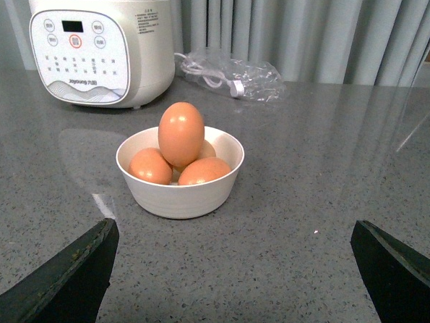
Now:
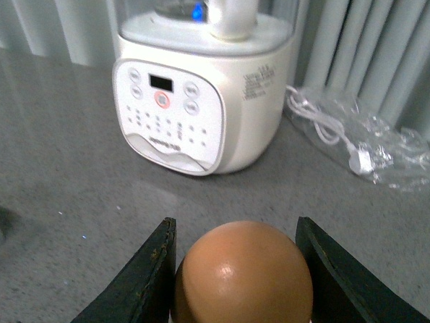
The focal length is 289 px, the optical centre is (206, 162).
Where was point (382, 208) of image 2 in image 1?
[255, 110]
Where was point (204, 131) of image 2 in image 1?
[113, 61]
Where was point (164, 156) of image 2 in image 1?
[84, 94]
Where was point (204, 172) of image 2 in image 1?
[120, 99]
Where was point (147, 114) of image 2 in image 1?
[64, 58]
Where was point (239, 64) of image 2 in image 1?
[130, 4]
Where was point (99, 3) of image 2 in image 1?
out of view
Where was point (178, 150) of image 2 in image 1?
[95, 85]
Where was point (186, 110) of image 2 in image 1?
[96, 45]
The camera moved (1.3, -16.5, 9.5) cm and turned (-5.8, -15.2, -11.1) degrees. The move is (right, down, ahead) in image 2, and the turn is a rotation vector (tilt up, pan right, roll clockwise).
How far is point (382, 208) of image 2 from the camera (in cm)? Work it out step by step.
Match in image 1: (255, 110)
Lens distortion: small
With the camera's turn undone = (255, 110) rotated by (5.8, 15.2, 11.1) degrees = (355, 93)
Disparity in y = 93 − 208 = -115 px
Pixels from centre = 93 − 162 = -69 px
Depth = (focal length × move down − pixels from centre × move ahead) / disparity = (289 × (-16.5) − (-69) × 9.5) / (-115) = (-4768.5 − (-655.5)) / (-115) = -4113 / (-115) = 35.8 cm
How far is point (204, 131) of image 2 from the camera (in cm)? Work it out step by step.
Match in image 1: (113, 61)
Lens distortion: small
With the camera's turn undone = (113, 61) rotated by (5.8, 15.2, 11.1) degrees = (214, 23)
Disparity in y = 23 − 131 = -108 px
Pixels from centre = 23 − 162 = -139 px
Depth = (focal length × move down − pixels from centre × move ahead) / disparity = (289 × (-16.5) − (-139) × 9.5) / (-108) = (-4768.5 − (-1320.5)) / (-108) = -3448 / (-108) = 31.9 cm
